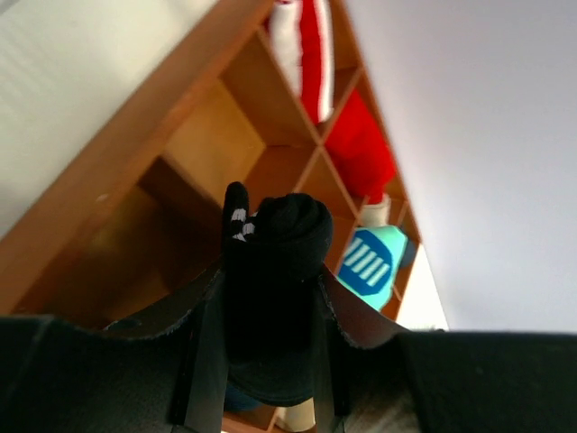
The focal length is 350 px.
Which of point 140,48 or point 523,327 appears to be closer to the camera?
point 140,48

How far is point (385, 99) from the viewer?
408 millimetres

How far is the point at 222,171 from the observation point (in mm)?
220

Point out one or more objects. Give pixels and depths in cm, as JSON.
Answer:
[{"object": "rolled black sock", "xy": [281, 236], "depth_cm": 12.7}, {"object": "wooden tray", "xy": [117, 135], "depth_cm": 14.9}]

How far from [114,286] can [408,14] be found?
0.329m

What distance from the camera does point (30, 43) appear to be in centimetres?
14.1

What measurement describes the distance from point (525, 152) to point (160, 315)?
1.406ft

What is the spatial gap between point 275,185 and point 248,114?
0.050m

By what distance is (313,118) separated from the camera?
232 millimetres

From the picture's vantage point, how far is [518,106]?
34.3 cm

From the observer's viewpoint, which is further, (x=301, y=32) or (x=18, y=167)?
(x=301, y=32)

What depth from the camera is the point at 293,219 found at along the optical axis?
134mm

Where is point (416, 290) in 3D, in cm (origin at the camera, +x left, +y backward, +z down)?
(-23.0, -62.8, 12.9)

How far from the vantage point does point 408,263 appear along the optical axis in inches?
16.64

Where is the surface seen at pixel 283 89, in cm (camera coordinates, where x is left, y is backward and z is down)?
(0.2, -20.3, -7.4)

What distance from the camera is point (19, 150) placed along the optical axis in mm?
141

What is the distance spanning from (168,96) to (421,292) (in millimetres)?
618

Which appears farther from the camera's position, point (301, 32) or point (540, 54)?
point (540, 54)
